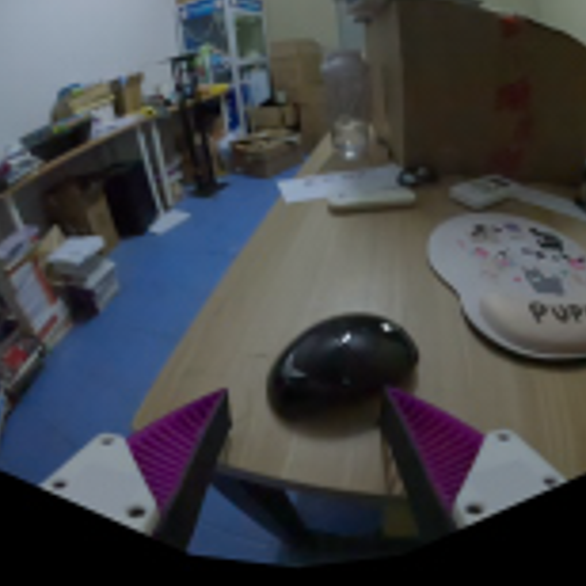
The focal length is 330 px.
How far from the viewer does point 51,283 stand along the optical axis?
4.624 ft

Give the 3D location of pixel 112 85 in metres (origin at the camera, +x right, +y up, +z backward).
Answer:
(-1.367, 1.507, -1.840)

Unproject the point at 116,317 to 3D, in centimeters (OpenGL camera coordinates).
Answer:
(-84.2, -13.2, -143.0)

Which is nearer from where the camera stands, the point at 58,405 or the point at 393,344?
the point at 393,344

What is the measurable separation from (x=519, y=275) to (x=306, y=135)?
3.157 metres

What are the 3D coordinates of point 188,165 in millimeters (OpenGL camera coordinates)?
(-923, 1101, -2665)

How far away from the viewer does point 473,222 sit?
36.7cm

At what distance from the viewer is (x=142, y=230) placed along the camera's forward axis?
2096mm

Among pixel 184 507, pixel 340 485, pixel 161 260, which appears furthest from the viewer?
pixel 161 260

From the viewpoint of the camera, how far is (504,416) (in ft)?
0.584

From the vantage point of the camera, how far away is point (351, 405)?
208 millimetres

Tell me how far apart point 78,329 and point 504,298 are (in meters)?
1.683

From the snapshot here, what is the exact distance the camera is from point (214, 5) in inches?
91.17

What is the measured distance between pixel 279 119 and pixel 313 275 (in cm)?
305.0

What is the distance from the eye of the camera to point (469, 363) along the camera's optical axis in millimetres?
219

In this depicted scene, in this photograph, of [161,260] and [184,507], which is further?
[161,260]

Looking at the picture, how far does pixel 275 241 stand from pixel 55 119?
2324 millimetres

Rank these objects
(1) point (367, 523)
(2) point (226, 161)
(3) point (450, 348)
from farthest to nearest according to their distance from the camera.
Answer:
(2) point (226, 161)
(1) point (367, 523)
(3) point (450, 348)

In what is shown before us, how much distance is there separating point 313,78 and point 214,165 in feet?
4.687

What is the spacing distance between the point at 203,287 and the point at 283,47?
8.645ft

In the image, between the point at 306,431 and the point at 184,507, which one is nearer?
the point at 184,507

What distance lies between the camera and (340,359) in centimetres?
20.8

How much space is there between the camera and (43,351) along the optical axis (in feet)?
3.899
